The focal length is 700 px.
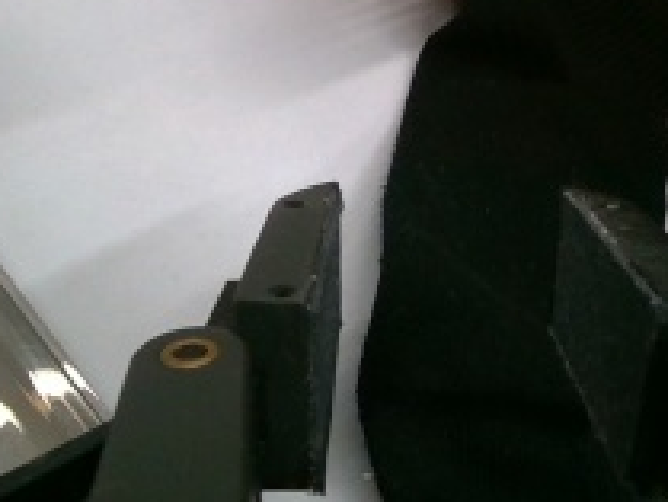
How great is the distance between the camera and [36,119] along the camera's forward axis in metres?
0.145

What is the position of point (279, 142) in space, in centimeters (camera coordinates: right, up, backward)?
(-1.2, 2.5, -16.3)

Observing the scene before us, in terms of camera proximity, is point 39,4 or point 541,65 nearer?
point 39,4

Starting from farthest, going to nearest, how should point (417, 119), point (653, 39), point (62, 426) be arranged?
1. point (653, 39)
2. point (417, 119)
3. point (62, 426)

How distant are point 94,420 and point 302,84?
9.5cm

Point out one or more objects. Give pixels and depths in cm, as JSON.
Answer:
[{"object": "black sock", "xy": [512, 151], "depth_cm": 17.6}]

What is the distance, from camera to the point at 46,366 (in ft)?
0.393

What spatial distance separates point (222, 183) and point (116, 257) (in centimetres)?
2.8

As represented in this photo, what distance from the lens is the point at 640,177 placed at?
193mm

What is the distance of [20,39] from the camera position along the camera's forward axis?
15.4 cm

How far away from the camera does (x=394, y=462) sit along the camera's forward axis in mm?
129

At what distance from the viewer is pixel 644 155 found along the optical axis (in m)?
0.197

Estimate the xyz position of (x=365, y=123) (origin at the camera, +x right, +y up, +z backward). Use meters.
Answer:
(0.008, 0.032, -0.175)

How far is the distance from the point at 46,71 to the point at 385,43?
0.289ft

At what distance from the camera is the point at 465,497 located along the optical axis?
130 mm

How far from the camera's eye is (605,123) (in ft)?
0.642

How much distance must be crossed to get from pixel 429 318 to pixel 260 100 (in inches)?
2.62

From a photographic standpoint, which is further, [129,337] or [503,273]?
[503,273]
